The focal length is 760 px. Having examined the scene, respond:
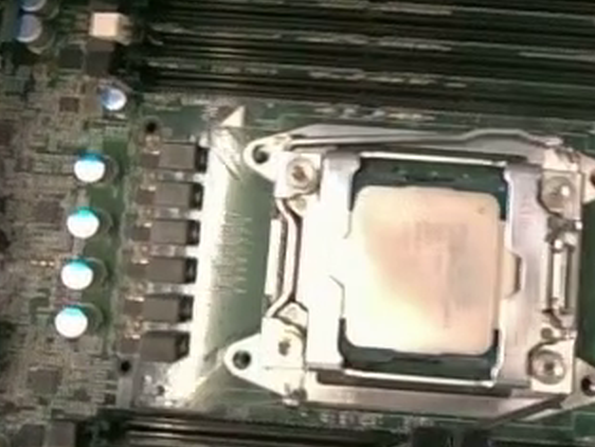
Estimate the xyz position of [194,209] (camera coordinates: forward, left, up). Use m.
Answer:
(0.213, 0.028, 0.004)

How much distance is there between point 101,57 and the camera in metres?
0.20

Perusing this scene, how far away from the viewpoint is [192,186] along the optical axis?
0.689ft

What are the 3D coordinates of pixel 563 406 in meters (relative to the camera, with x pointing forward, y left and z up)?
(0.196, -0.071, -0.049)

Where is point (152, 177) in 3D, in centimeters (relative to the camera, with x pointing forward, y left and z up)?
(21.6, 4.0, 1.3)

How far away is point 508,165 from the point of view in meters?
0.20

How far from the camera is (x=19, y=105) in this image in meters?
0.22

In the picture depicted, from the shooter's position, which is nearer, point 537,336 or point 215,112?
point 537,336

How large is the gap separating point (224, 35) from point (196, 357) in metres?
0.09

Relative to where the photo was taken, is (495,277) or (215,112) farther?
(215,112)

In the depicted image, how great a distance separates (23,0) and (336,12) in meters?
0.09

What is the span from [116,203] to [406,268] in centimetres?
8.3

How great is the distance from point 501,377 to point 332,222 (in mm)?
60

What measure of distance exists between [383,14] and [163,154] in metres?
0.07

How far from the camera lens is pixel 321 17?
0.687 feet

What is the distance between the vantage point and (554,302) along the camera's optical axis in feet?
0.63

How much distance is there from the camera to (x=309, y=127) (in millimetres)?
210

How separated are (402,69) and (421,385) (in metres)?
0.09

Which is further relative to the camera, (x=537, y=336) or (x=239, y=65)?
(x=239, y=65)

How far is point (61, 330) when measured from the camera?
0.21 m

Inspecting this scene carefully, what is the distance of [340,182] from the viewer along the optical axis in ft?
0.66
